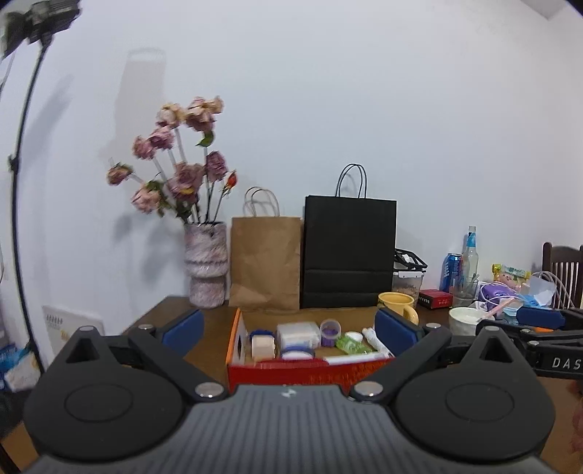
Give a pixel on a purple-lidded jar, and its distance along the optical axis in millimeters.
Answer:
[331,331], 552 millimeters

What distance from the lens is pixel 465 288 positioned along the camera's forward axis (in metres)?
0.754

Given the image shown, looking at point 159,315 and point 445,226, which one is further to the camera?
point 445,226

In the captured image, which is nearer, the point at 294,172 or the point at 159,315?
the point at 159,315

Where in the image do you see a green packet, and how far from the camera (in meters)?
(352, 345), 0.499 meters

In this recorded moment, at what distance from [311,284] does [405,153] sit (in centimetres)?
51.7

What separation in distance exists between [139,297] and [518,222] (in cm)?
149.9

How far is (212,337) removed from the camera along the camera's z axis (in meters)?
0.567

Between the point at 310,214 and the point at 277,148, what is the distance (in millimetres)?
243

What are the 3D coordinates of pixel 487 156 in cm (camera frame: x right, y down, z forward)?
(74.1, -32.7, 78.7)

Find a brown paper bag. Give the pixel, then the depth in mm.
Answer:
(265, 261), 770 mm

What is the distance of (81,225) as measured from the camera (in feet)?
2.690

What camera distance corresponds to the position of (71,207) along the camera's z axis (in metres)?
0.809

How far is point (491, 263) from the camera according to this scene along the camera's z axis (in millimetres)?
841

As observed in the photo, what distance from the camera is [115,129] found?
0.778m

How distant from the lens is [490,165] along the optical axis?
2.595ft

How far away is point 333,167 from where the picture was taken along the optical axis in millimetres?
802

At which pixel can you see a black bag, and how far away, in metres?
[350, 255], 0.724 metres

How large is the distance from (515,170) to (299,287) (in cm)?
97.6

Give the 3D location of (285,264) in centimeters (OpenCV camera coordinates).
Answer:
(-1.2, 5.9, 76.2)

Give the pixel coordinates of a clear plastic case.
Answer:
(296, 333)

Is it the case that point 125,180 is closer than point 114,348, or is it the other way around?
point 114,348

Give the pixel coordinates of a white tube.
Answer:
(376, 341)
